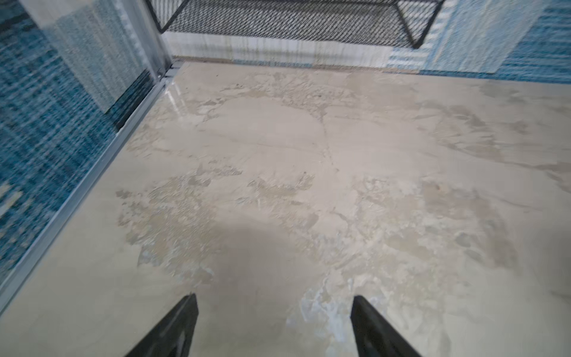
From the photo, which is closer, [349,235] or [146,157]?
[349,235]

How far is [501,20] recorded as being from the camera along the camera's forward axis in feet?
1.037

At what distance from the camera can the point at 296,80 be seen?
34.0cm

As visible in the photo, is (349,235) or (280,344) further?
(349,235)

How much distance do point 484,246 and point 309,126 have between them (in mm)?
210

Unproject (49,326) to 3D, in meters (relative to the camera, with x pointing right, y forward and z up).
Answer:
(-0.170, 0.151, -0.110)

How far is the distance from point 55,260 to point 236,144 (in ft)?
0.648

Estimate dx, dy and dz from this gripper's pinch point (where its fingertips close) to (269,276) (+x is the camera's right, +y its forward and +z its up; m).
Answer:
(-0.003, 0.076, -0.032)

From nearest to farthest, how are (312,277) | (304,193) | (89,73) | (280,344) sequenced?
1. (280,344)
2. (312,277)
3. (304,193)
4. (89,73)

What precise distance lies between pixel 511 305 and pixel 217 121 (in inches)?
13.22

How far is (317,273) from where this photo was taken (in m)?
0.171

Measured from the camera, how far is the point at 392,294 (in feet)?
0.531

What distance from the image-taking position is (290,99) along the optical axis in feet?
1.018

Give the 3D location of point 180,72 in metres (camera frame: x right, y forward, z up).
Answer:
(-0.167, 0.357, 0.167)

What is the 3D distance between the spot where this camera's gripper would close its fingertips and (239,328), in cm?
8.5

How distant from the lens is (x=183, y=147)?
10.01 inches

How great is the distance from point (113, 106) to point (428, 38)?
542 mm

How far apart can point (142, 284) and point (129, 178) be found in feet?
0.376

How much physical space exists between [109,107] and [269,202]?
1.011 feet

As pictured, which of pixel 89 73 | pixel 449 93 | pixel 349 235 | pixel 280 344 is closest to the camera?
pixel 280 344

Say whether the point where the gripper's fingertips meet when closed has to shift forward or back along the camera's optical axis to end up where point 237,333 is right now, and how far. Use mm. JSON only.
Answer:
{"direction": "forward", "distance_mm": 54}

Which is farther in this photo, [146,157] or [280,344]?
[146,157]

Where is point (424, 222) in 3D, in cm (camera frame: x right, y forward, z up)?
(14.8, 19.6, -4.7)

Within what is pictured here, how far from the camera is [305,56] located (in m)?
0.374

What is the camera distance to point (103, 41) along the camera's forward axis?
30.1cm

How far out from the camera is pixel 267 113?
29.1 cm

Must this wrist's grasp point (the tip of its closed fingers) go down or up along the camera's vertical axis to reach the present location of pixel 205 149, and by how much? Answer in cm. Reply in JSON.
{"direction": "up", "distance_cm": 7.8}
